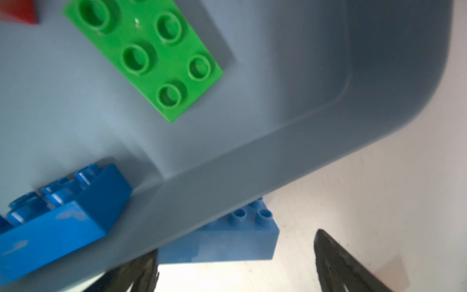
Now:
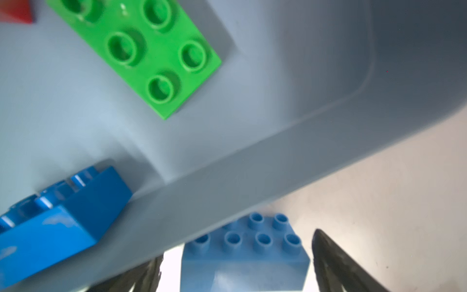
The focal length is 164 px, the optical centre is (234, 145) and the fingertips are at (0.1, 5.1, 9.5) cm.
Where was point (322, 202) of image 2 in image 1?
[295, 186]
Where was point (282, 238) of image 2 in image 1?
[256, 212]
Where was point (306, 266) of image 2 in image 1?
[275, 237]
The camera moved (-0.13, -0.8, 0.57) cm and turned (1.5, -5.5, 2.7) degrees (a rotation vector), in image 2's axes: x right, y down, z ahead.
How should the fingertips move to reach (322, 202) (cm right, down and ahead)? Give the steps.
Match in image 1: (295, 186)
Lens distortion: small, but non-square pixels can throw off triangulation
Depth by eye ≈ 11.3 cm
Right of the camera ≈ 6.1 cm
Down from the camera ≈ 3.7 cm
Offset = (right, down, depth) - fingertips = (6.1, 3.7, 11.3) - (0.1, 5.1, 9.5) = (6.0, -1.4, 1.8) cm
Would closing now pinch that exact spot? no
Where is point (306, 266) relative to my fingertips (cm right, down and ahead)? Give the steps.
Match in image 1: (275, 237)
Lens distortion: small
Without the rotation = (275, 237) rotated by (-1.5, 5.5, -2.7) degrees = (298, 243)
Shift in y = 243 - 266 = -23 px
Pixels from centre = 243 - 145 = 98 px
Depth = (focal length × move down - pixels from centre × move ahead) / shift = (164 × (-0.8) - 98 × 0.57) / (-23) = (-131.2 - 55.86) / (-23) = -187.06 / (-23) = 8.1 cm
Right of the camera ≈ 3.6 cm
Down from the camera ≈ 5.6 cm
Offset = (right, down, depth) - fingertips = (3.6, 5.6, 8.1) - (0.1, 5.1, 9.5) = (3.5, 0.5, -1.4) cm
Would closing now pinch that exact spot? maybe
